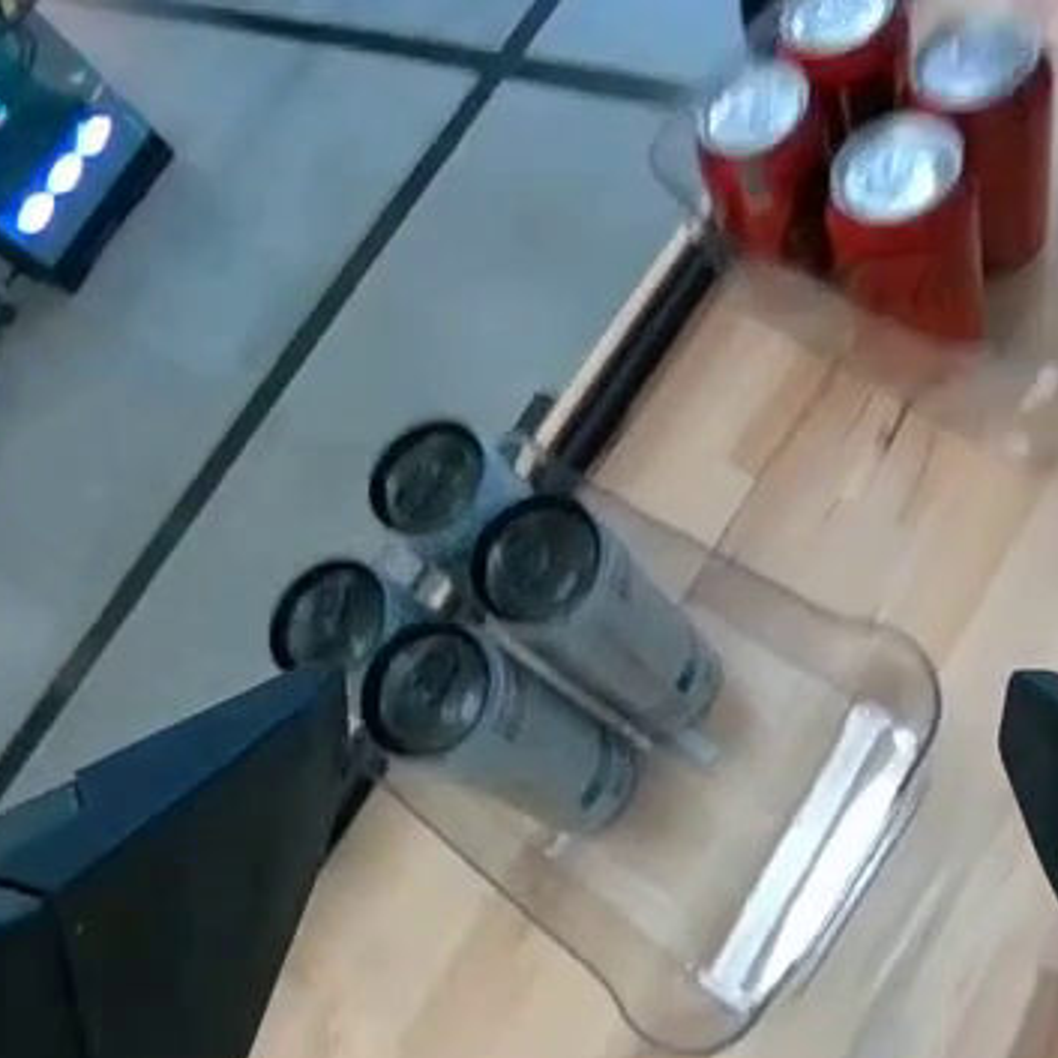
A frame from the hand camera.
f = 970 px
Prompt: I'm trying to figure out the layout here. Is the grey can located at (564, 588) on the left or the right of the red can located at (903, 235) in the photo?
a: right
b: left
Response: b

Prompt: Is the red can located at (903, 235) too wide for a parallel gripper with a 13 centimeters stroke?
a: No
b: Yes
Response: a

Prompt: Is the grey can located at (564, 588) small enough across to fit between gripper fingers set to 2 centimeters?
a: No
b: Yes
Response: a

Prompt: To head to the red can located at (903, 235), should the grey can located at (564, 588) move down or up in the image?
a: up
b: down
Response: a

